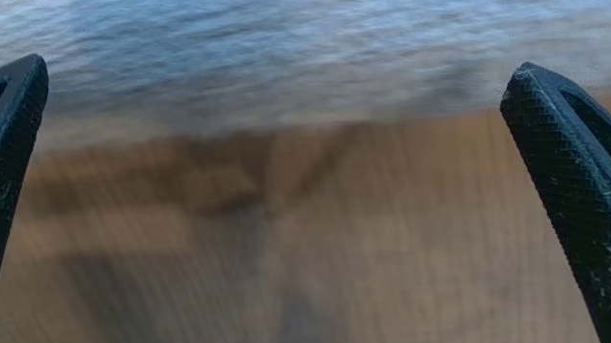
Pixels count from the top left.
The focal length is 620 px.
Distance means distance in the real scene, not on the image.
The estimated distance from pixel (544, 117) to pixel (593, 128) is 0.007 m.
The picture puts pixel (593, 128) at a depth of 0.102 m.
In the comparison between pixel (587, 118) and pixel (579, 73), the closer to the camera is pixel (587, 118).
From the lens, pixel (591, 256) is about 0.097 m away.
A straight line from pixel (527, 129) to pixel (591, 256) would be 0.026 m long.
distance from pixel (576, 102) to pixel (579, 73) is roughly 0.038 m
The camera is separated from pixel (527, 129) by 0.113 m.
